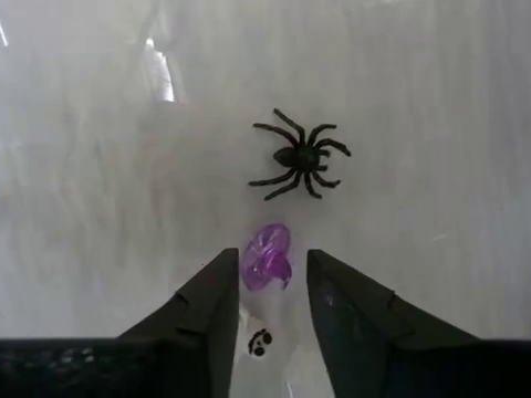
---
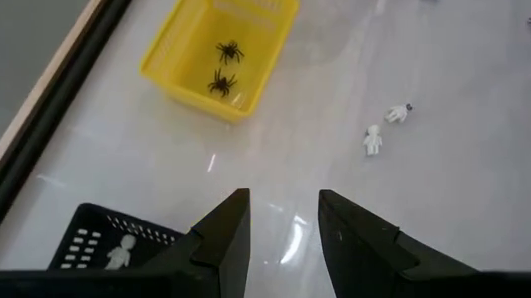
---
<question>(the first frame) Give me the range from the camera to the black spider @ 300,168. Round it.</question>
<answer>Approximately 12cm.</answer>
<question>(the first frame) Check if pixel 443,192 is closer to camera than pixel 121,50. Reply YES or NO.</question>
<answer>NO.</answer>
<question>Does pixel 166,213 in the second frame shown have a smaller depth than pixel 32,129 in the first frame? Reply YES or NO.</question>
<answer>NO.</answer>
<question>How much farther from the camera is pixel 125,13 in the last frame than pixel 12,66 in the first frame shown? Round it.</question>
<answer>28cm.</answer>
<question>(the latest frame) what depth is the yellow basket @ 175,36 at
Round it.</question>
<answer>Approximately 33cm.</answer>
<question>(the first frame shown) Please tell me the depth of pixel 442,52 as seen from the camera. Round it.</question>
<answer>Approximately 13cm.</answer>
